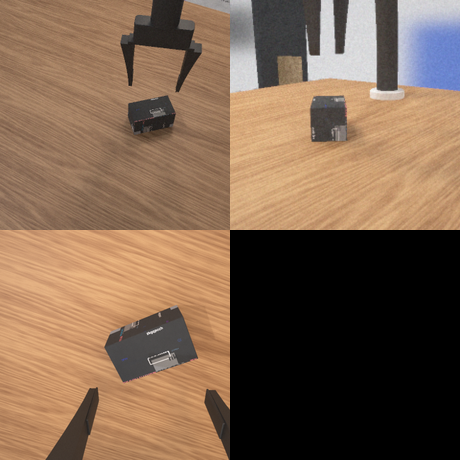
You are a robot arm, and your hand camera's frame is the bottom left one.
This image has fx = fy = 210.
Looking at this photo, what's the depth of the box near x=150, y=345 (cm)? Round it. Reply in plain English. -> The box near x=150, y=345 sits 24 centimetres from the camera.
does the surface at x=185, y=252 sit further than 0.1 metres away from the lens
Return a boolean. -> True
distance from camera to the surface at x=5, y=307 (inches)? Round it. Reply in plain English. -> The surface at x=5, y=307 is at a depth of 12 inches.
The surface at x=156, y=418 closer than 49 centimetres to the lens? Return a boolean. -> True
